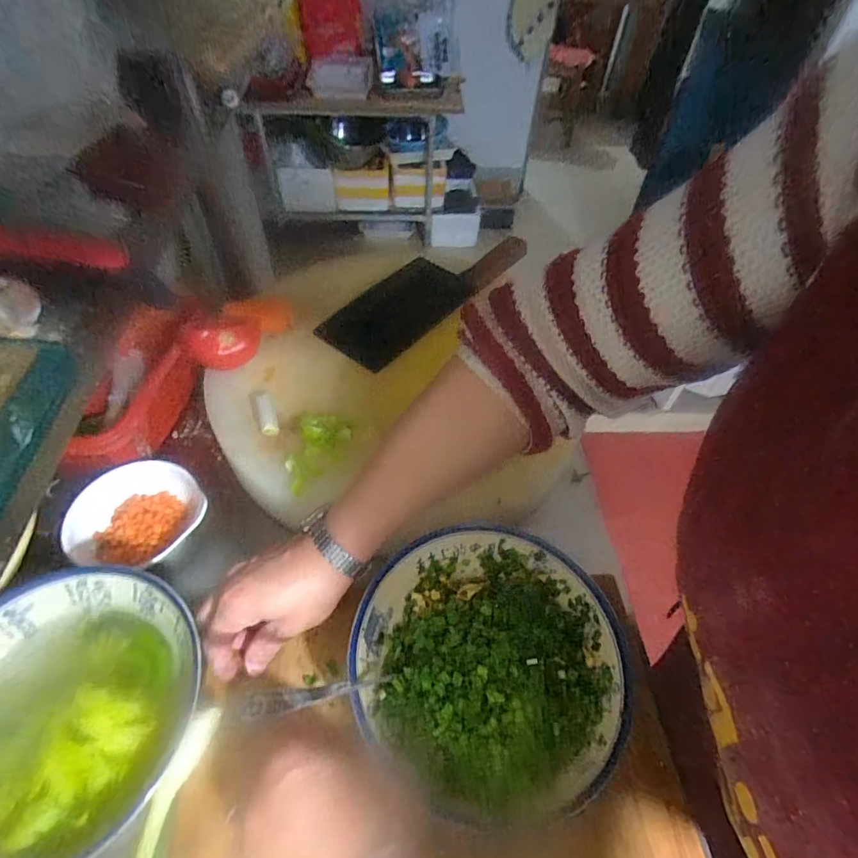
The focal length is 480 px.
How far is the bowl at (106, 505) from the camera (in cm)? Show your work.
Endpoints: (64, 514), (206, 513)
Actual size ≈ 13.0 cm
Apparent size = √((206 - 64)² + (514 - 513)²) = 142 px
Distance = focal length × actual size / apparent size = 480 × 13.0 / 142 = 43.9 cm
